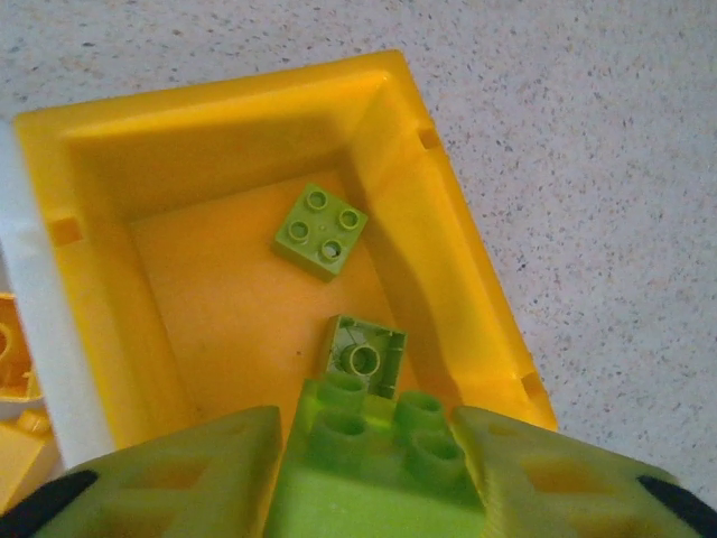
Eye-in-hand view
[INFO] the point at 119,167 vs the point at 484,22 nearer: The point at 119,167.
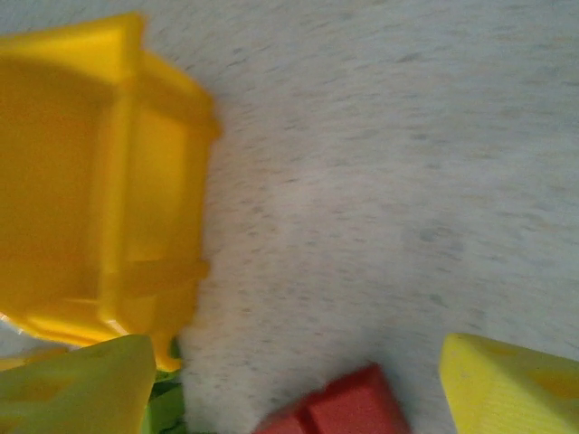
[INFO] the point at 120,259 vs the point at 31,213 nearer: The point at 120,259.
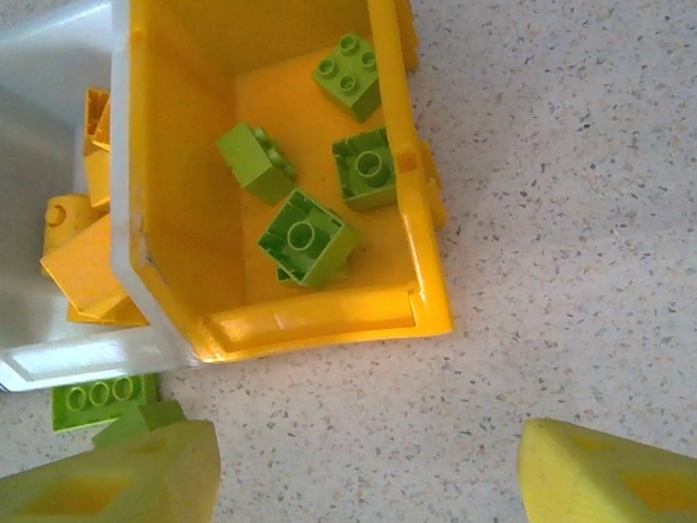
[INFO] the point at 677,264 vs the point at 191,159 nearer: The point at 677,264.
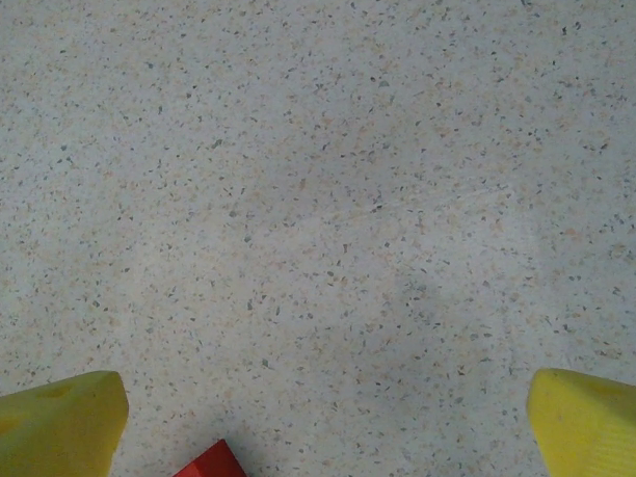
[INFO] the point at 121,104 vs the point at 508,469 nearer: The point at 508,469.
